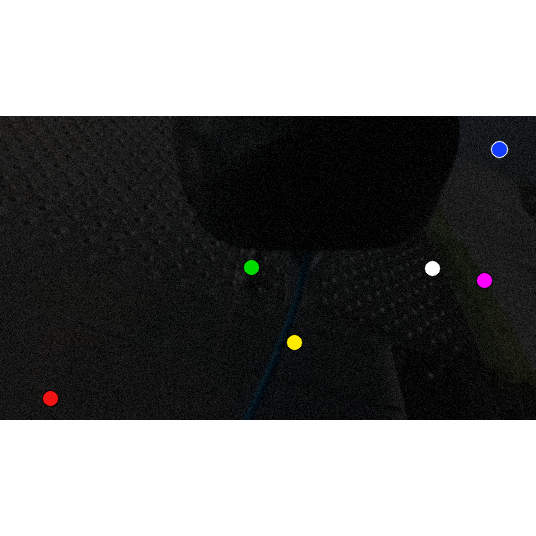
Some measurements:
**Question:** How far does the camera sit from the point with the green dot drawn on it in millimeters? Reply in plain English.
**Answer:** Depth: 273 mm.

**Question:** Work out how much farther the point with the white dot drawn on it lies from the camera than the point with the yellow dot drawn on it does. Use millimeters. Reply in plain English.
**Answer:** About 136 mm.

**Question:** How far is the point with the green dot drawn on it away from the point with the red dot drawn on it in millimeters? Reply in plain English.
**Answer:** It comes to 145 mm.

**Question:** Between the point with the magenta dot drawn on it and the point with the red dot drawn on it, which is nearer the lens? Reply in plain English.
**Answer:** It's the point with the red dot drawn on it.

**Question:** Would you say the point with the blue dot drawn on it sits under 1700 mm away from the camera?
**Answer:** Yes.

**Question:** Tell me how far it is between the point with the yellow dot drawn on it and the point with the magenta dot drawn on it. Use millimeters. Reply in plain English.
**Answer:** Around 261 mm, point to point.

